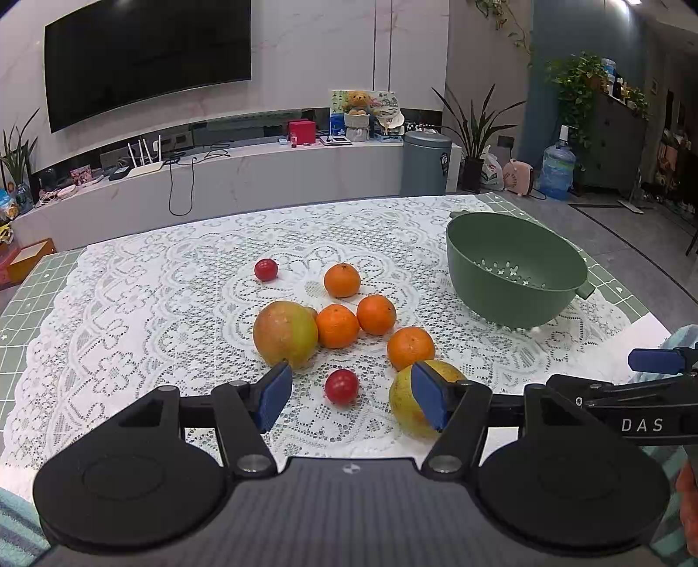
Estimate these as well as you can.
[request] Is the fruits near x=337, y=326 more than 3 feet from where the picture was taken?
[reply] nope
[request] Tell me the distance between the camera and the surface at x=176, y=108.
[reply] approximately 5 feet
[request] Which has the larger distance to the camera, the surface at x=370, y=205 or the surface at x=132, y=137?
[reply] the surface at x=132, y=137
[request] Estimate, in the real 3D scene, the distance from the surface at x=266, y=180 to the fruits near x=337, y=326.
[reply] approximately 5 feet
